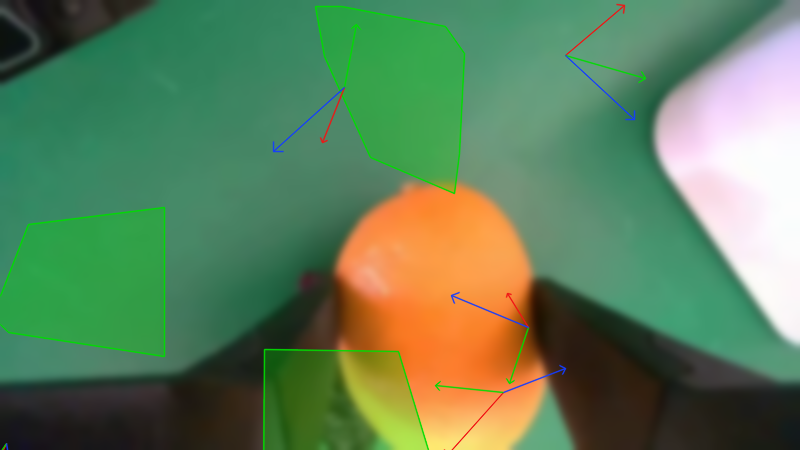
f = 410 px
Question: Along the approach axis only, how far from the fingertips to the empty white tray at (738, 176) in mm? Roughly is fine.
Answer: Roughly 43 millimeters

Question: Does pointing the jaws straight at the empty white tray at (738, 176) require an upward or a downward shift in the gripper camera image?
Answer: Up

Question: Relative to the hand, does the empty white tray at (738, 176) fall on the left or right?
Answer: Right

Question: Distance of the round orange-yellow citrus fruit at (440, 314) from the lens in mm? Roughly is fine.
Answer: Roughly 90 millimeters

